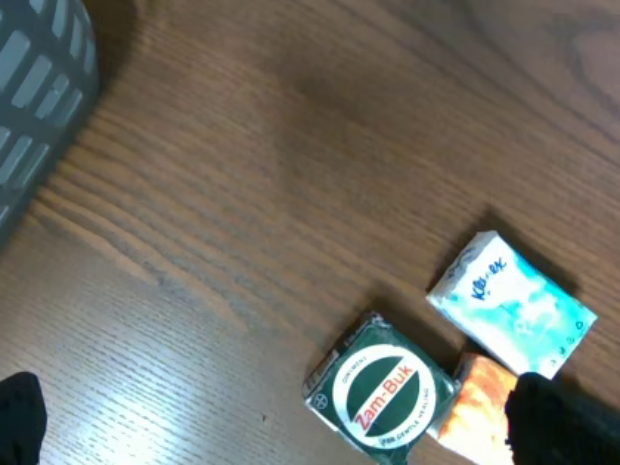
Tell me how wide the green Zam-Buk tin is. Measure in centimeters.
6.5 centimetres.
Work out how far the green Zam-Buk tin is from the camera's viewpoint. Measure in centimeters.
26.0 centimetres.
